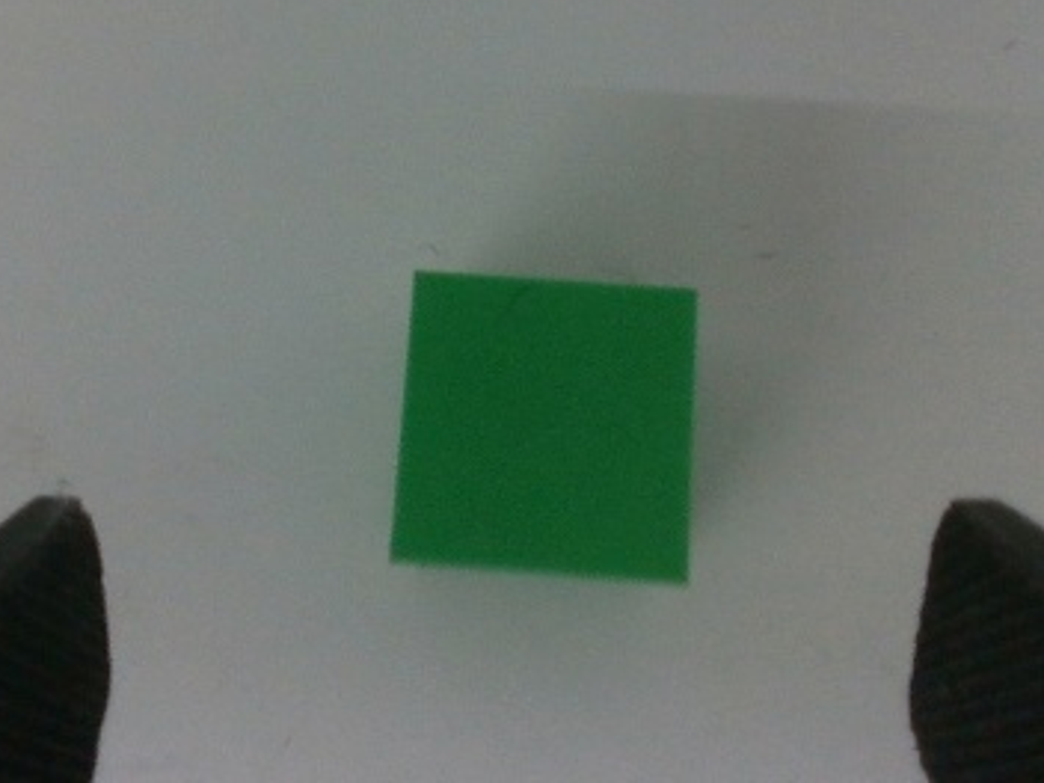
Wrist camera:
**Question:** Quick check: width of the green cube (cm)?
**Answer:** 5.0 centimetres

